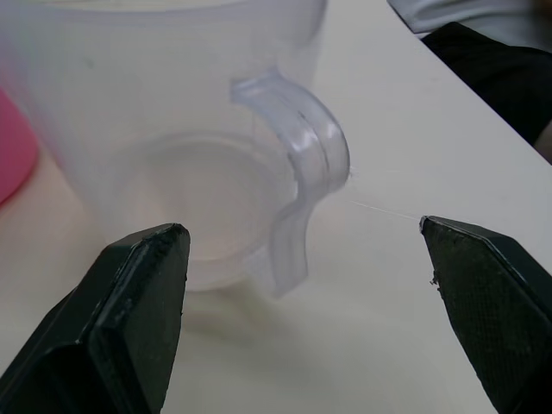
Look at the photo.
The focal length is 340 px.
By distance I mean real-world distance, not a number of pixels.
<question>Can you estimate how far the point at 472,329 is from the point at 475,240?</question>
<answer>around 20mm</answer>
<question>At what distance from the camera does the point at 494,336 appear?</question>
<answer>around 68mm</answer>
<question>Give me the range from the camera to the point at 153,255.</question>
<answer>around 71mm</answer>
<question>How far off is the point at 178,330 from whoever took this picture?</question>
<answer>around 84mm</answer>
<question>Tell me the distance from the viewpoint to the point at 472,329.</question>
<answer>around 75mm</answer>
